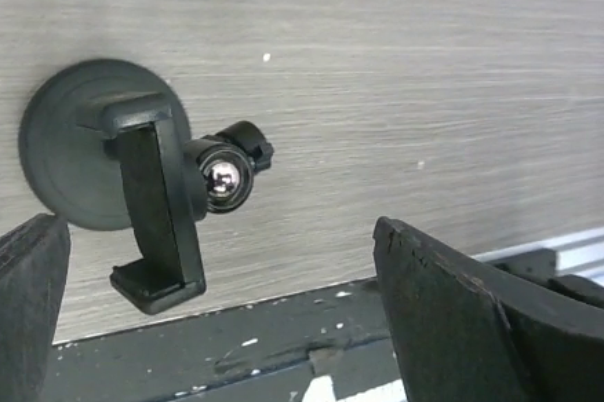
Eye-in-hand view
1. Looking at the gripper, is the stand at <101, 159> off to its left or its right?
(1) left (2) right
1
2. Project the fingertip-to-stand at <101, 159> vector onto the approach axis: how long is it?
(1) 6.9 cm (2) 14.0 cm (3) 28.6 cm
2
